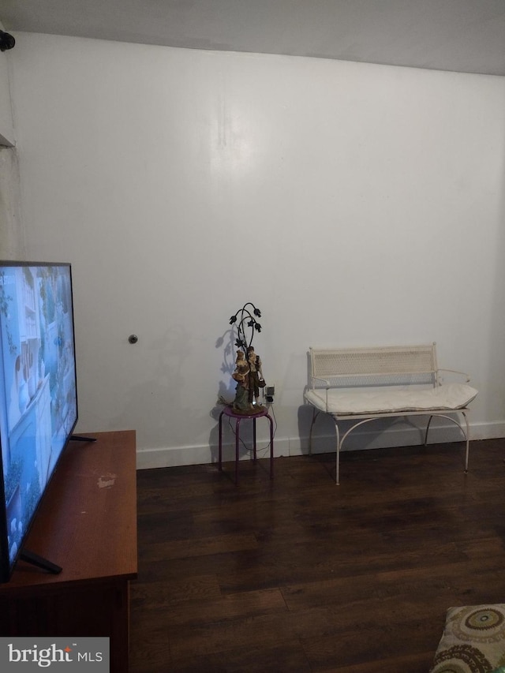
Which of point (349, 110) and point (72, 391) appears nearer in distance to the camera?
point (72, 391)

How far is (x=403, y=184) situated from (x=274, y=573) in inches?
105

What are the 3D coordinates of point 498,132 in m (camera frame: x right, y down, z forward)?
(1.79, -1.49, 3.60)

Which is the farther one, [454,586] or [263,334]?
[263,334]

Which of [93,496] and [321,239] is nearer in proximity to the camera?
[93,496]

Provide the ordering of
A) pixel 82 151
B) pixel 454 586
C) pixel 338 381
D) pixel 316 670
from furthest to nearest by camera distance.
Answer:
1. pixel 338 381
2. pixel 82 151
3. pixel 454 586
4. pixel 316 670

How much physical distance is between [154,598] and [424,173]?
10.3 ft

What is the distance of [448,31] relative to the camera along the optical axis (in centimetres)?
284

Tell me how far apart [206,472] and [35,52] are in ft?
8.90

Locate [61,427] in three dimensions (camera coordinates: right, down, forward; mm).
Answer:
(-762, 361, 1968)

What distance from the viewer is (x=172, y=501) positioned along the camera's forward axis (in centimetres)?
287

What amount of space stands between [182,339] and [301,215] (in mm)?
1155

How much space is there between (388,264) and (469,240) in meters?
0.68

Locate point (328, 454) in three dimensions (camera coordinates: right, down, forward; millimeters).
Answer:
(553, 854, 3588)

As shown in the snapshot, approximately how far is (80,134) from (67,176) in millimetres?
258

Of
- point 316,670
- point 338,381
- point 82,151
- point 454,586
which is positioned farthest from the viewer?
point 338,381

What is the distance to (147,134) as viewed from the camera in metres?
3.04

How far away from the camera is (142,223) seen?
3.11 m

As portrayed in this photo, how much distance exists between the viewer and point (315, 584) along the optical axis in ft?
7.06

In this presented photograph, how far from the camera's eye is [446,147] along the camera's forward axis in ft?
11.6

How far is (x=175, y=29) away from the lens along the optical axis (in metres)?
2.77

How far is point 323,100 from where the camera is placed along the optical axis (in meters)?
3.27

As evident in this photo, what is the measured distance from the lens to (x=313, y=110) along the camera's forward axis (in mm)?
3260
